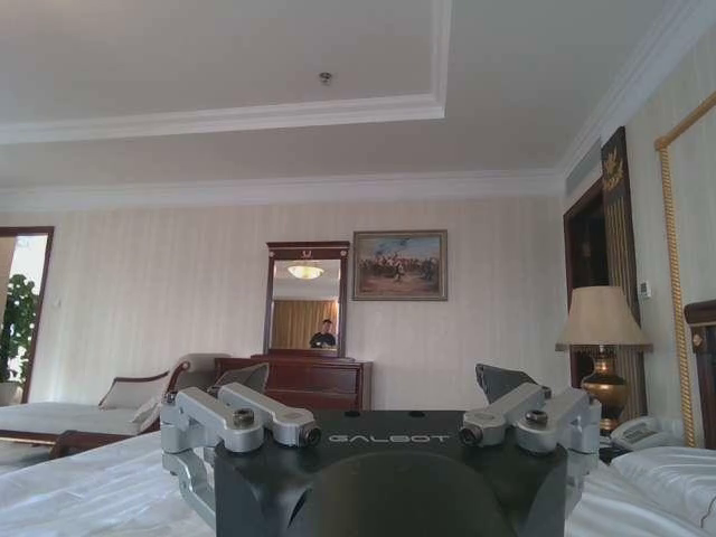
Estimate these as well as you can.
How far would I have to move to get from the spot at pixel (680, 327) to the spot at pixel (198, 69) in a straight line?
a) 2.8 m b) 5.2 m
a)
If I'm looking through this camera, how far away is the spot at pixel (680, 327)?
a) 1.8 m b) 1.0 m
a)
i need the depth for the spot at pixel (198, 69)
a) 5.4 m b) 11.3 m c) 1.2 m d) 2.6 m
d)
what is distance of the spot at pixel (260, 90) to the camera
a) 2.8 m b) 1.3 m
a)
